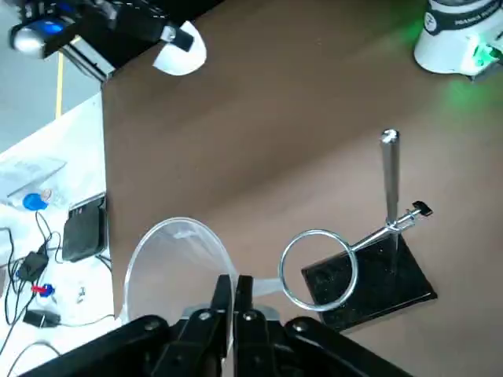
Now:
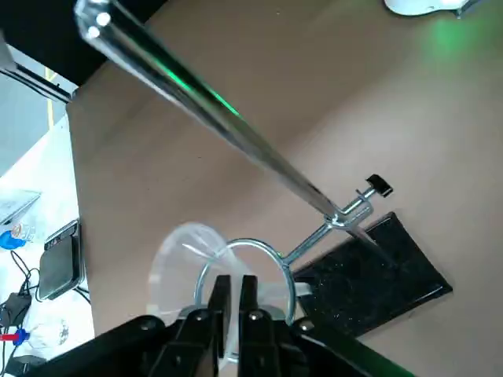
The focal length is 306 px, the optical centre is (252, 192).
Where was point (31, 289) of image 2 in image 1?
[49, 250]
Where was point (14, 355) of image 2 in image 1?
[29, 307]
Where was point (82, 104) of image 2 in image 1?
[118, 86]
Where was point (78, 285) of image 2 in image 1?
[101, 253]
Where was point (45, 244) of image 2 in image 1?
[70, 211]
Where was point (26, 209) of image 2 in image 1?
[50, 175]
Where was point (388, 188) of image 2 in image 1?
[430, 211]
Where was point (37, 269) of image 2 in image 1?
[58, 232]
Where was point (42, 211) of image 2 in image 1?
[67, 180]
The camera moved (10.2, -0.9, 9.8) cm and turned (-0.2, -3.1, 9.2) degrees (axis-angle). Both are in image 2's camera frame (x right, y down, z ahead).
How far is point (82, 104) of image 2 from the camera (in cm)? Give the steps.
Match in image 1: (118, 86)
Lens distortion: small
Corrected for the turn = (118, 86) rotated by (0.2, 3.1, -9.2) degrees = (122, 108)
Disparity in x = 122 − 82 = 40 px
Pixels from centre = 122 − 252 = -130 px
Depth = (focal length × move right − pixels from centre × move ahead) ÷ disparity = (306 × 10.2 − (-130) × 9.8) ÷ 40 = (3121.2 − (-1274)) ÷ 40 = 4395.2 ÷ 40 = 109.9 cm
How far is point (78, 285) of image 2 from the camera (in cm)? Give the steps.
Match in image 1: (101, 253)
Lens distortion: small
Corrected for the turn = (101, 253) rotated by (0.2, 3.1, -9.2) degrees = (132, 272)
Disparity in x = 132 − 78 = 54 px
Pixels from centre = 132 − 252 = -120 px
Depth = (focal length × move right − pixels from centre × move ahead) ÷ disparity = (306 × 10.2 − (-120) × 9.8) ÷ 54 = (3121.2 − (-1176)) ÷ 54 = 4297.2 ÷ 54 = 79.6 cm
